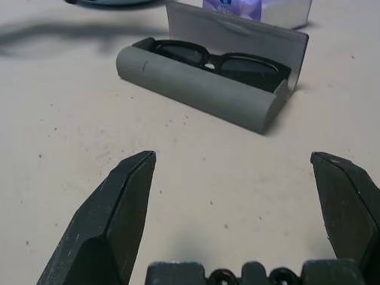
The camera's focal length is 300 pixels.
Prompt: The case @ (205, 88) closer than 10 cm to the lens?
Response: No.

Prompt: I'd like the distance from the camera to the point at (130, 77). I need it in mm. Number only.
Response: 272

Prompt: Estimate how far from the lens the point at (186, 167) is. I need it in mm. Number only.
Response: 197

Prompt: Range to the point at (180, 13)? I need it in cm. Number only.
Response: 29.9

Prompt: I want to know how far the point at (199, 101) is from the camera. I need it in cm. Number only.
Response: 24.4

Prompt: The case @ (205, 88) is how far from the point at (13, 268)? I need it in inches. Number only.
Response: 6.7

